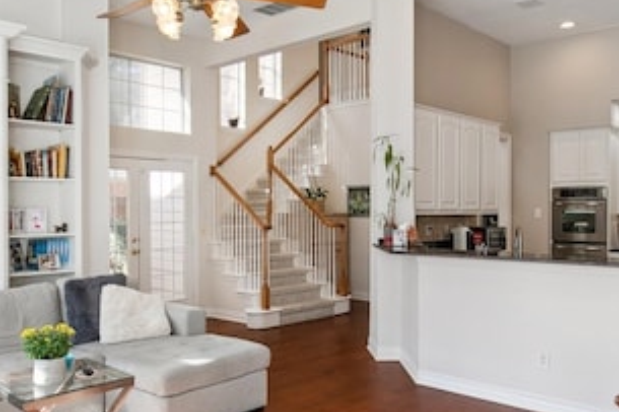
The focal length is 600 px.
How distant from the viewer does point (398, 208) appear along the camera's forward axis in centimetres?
556

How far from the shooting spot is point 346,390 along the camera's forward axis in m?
4.62

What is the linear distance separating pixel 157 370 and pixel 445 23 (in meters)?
5.00

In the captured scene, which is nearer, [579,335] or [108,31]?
[579,335]

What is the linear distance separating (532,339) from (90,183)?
12.8ft

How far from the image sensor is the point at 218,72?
786cm

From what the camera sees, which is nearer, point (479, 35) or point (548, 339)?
point (548, 339)

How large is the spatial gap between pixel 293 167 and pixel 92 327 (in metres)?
4.91

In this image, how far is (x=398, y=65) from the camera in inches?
217

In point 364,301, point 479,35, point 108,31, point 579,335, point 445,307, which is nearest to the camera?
point 579,335

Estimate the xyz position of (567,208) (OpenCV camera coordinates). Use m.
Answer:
(3.22, 0.03, 7.50)

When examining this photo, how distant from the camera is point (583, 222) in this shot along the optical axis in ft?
24.1

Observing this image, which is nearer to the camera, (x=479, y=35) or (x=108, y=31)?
(x=108, y=31)

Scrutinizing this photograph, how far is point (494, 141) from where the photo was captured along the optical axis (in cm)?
754

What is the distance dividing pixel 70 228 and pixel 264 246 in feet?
8.47

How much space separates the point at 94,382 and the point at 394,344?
3.16 meters

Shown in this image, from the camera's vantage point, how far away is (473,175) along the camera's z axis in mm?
7139

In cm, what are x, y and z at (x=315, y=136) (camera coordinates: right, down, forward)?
(9, -105, 910)

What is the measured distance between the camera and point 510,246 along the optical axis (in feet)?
25.6

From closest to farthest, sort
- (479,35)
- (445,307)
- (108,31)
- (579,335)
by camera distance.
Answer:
(579,335) → (445,307) → (108,31) → (479,35)

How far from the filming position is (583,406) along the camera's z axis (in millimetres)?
3992

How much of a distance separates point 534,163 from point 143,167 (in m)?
4.96

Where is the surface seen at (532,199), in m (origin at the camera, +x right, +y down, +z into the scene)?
(2.91, -0.08, 7.82)
